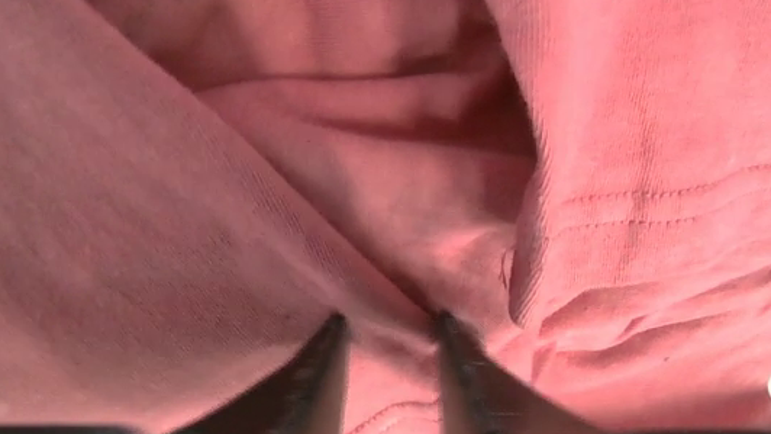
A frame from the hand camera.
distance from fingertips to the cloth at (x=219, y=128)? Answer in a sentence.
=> That's about 7.0cm.
